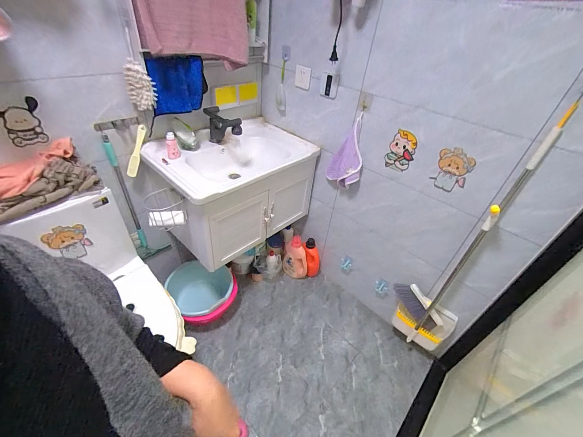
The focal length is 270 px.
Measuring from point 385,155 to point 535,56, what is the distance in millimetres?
507

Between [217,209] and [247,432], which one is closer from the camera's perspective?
[217,209]

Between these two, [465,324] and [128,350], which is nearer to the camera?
[128,350]

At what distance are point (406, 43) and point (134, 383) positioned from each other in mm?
1073

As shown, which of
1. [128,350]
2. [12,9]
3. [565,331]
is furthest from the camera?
[565,331]

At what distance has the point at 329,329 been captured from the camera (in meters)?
1.518

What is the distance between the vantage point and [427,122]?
3.062 feet

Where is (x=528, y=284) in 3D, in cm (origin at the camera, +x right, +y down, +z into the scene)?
(84.8, 23.6, 95.0)

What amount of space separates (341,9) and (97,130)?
94.2cm

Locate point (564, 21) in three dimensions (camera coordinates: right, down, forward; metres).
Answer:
(0.636, -0.458, 0.619)

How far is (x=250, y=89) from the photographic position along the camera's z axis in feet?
4.331

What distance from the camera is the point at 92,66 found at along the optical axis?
0.858 metres

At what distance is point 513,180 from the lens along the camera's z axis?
0.836 metres

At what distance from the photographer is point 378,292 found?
150.0cm

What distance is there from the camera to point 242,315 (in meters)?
1.504

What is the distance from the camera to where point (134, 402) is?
0.769 feet

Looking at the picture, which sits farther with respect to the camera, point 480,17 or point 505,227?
point 505,227

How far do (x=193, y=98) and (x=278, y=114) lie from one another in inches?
17.68

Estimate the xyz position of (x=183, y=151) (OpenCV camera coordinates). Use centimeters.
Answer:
(-49.0, -30.4, 120.1)

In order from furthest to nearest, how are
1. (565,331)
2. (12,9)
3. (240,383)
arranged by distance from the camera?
(240,383) → (565,331) → (12,9)

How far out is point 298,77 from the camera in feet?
3.988

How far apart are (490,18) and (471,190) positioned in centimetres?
49.7

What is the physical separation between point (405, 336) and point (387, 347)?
0.464ft
